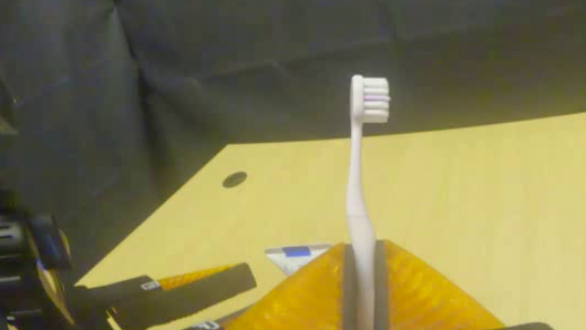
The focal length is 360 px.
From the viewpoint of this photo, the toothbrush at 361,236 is 14.6 cm away.
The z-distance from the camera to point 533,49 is 44.0 cm.
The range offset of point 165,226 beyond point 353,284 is 46.1 cm.
